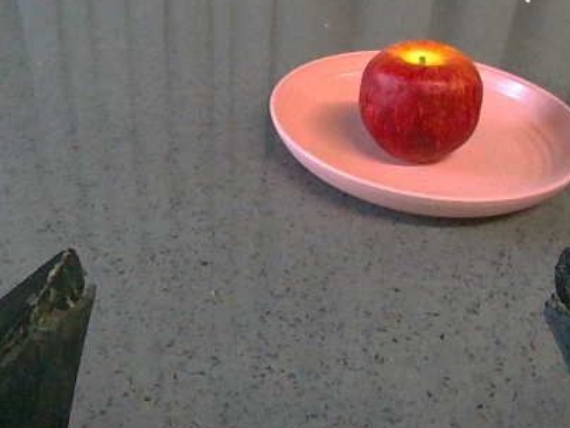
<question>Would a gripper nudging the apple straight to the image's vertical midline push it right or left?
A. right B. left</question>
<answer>B</answer>
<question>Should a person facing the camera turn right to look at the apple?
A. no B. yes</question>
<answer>A</answer>
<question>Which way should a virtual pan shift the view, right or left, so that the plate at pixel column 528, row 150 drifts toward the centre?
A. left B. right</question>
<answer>B</answer>
